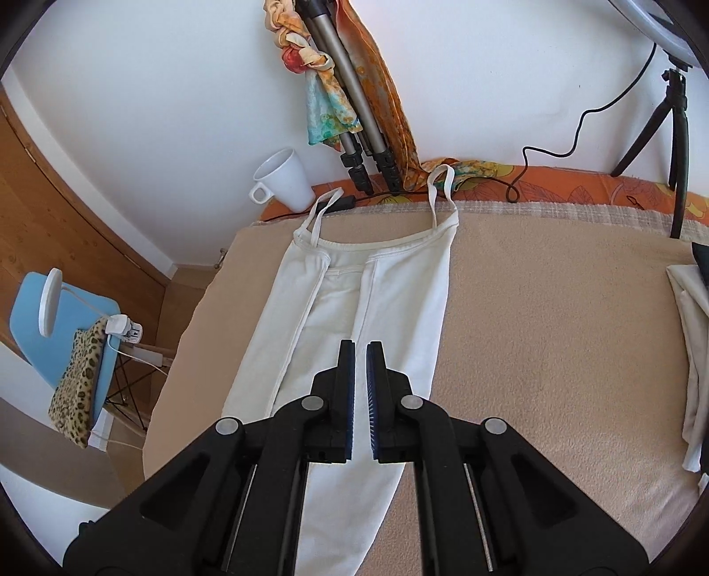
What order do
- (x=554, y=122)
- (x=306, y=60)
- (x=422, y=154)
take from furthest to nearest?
(x=422, y=154)
(x=554, y=122)
(x=306, y=60)

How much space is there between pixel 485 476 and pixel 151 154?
89.0 cm

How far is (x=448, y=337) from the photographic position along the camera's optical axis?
22.8cm

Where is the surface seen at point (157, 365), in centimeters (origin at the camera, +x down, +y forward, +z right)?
(26.1, 63.2, -60.1)

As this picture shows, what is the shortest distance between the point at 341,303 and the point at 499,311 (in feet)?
0.532

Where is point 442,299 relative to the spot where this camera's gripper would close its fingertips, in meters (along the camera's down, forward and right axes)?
(-0.018, 0.110, 0.076)

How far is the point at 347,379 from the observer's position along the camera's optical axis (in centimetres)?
9.0

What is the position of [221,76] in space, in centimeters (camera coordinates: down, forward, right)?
(-33.5, 31.7, -22.3)

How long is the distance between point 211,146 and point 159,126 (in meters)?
0.176

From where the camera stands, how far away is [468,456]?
6.0cm

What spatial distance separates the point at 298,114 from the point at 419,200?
23.4cm

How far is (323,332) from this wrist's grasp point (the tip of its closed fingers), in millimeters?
158

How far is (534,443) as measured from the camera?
14.4cm

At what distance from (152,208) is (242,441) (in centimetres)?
117.2

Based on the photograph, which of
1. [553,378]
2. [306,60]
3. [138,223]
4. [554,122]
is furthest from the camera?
[138,223]

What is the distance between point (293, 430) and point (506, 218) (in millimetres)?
297

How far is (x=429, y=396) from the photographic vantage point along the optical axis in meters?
0.204

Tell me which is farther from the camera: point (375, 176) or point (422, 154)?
point (375, 176)

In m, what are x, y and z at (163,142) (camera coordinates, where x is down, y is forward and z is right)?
(-0.344, 0.496, -0.488)

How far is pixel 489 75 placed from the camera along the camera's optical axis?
22.5cm

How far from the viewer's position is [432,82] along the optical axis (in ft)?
0.860

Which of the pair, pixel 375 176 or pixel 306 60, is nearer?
pixel 306 60

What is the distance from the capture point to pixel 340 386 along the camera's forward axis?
8.7cm

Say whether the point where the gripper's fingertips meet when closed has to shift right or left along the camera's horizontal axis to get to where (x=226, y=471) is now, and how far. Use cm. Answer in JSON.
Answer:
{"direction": "left", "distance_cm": 3.2}

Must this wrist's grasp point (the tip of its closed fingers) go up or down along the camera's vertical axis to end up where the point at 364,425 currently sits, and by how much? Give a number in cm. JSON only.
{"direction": "down", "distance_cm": 8.8}

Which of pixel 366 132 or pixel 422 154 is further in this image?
pixel 422 154

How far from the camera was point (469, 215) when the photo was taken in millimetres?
292
